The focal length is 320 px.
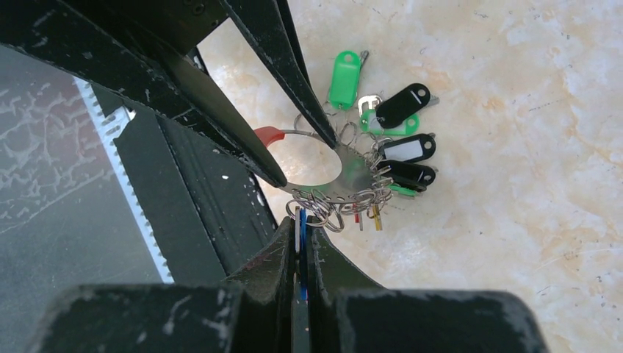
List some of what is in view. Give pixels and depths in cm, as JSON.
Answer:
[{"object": "blue key", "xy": [303, 233], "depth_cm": 11.9}]

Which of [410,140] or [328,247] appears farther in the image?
[410,140]

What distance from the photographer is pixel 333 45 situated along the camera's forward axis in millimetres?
277

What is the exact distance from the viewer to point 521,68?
25.0 cm

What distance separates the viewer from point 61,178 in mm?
327

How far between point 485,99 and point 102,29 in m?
0.26

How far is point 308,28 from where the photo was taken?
28.0 cm

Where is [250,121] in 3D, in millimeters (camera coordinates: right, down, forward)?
(-56, -53, 293)

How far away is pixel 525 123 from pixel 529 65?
46mm

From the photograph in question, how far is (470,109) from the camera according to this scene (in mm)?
258

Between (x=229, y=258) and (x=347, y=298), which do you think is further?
(x=229, y=258)

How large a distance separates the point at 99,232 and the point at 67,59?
0.29 m

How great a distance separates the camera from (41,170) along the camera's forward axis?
13.01 inches

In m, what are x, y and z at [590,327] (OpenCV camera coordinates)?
(0.221, 0.118, 0.249)

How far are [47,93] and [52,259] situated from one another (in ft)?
0.58

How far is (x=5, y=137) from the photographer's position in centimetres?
33.7

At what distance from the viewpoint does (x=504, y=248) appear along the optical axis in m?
0.26
